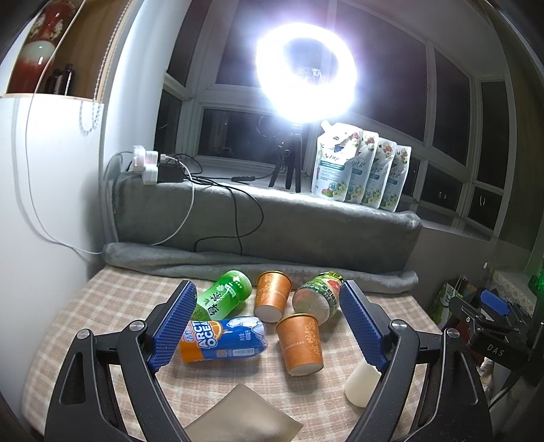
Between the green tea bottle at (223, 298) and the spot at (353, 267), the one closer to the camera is the green tea bottle at (223, 298).
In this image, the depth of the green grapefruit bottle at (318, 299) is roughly 35.3 cm.
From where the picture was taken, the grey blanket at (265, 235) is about 48.3 cm away.
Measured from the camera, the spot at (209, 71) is 94.2 cm away.
